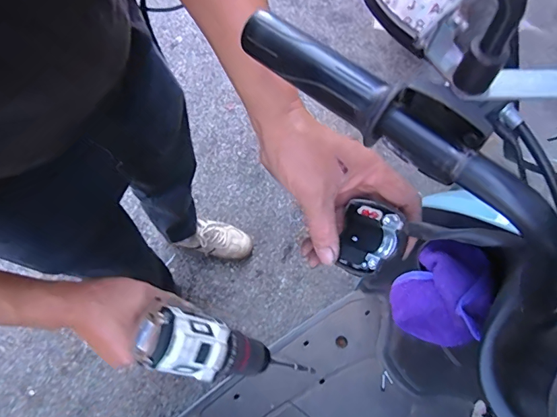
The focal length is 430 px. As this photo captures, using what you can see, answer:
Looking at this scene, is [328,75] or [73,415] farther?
[73,415]

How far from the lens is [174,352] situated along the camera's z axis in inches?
15.03

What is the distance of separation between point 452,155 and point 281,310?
104.1cm

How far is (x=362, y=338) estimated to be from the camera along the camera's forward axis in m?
0.901

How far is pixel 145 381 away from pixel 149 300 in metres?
0.852

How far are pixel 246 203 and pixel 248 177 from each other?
8.9 centimetres

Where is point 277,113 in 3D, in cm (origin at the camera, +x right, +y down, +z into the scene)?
(-0.1, -7.3, 32.8)

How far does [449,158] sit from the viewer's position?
0.248 metres

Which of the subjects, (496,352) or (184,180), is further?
(184,180)

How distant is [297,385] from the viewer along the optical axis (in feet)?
2.822

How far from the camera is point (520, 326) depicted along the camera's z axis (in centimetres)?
33.1

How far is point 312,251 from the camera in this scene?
36.0cm

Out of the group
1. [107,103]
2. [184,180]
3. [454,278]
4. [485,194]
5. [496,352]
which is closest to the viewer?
[485,194]

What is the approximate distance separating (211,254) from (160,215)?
10.22 inches

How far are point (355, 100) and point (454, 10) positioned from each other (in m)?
0.070

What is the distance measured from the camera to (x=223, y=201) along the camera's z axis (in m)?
1.349

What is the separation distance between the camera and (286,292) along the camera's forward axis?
125.7 cm

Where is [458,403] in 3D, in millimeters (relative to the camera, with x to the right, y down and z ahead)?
(354, 384, 843)

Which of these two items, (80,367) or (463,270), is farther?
(80,367)

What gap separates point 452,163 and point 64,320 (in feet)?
1.255

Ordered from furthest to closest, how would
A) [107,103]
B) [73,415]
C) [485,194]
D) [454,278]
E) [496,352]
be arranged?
[73,415], [454,278], [107,103], [496,352], [485,194]

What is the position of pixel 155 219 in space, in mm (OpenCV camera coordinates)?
(-308, 28, 1074)

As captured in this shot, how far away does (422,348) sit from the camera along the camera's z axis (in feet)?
2.860
